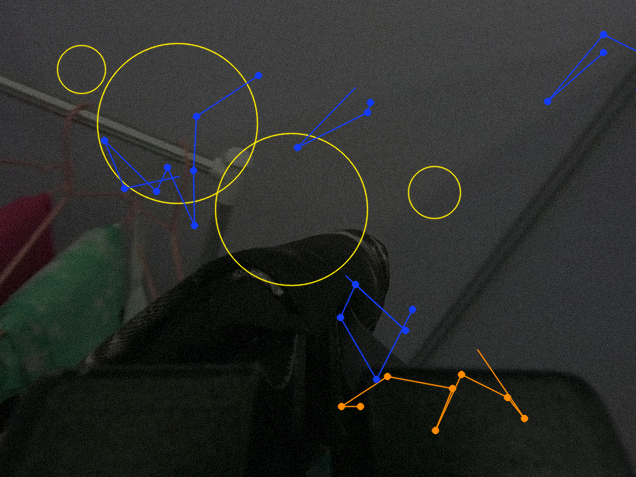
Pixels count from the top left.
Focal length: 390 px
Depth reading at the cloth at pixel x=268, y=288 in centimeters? 10.1
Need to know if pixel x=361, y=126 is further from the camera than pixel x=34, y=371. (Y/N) Y
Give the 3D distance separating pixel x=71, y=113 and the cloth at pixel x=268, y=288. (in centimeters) 40.0
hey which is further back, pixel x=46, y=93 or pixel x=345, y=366 pixel x=46, y=93
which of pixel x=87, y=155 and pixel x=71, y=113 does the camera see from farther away pixel x=87, y=155
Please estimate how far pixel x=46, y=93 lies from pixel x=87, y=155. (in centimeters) 35.4
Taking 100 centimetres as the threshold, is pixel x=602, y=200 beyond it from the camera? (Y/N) N
